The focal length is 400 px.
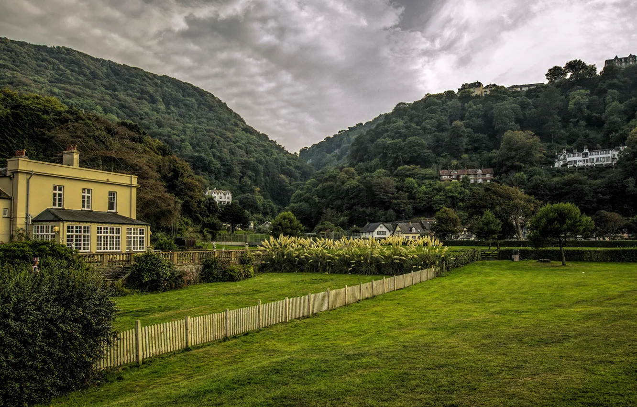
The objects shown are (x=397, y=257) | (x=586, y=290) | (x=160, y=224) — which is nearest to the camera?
(x=586, y=290)

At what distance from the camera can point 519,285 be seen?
24.7 meters

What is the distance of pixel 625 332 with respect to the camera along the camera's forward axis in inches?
432

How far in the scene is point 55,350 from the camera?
8242 millimetres

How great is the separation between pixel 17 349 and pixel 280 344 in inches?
255

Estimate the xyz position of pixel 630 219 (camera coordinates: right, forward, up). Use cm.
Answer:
(5952, 7644, -296)

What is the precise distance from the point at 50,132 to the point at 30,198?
28.4 metres

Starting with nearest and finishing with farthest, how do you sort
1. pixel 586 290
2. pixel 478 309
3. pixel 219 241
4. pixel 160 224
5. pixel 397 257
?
pixel 478 309 < pixel 586 290 < pixel 397 257 < pixel 160 224 < pixel 219 241

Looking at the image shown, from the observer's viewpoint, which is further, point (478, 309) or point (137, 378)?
point (478, 309)

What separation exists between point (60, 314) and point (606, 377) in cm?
1113

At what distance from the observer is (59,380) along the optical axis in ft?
27.2

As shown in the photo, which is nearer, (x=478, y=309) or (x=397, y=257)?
(x=478, y=309)

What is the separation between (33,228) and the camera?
2481 centimetres

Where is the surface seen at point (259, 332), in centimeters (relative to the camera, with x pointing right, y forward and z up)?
(-200, 1355, -436)

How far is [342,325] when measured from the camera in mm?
14328

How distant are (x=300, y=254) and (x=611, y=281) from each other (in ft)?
70.9

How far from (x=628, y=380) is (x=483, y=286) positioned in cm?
1816

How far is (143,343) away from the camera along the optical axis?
34.3 feet

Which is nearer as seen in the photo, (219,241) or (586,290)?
(586,290)

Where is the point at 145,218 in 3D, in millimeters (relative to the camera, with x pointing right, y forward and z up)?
(-20398, 47281, -1777)

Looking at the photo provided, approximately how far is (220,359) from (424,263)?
22.0 meters

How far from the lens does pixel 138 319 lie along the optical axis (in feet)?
50.4

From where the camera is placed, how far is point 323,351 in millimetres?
10781
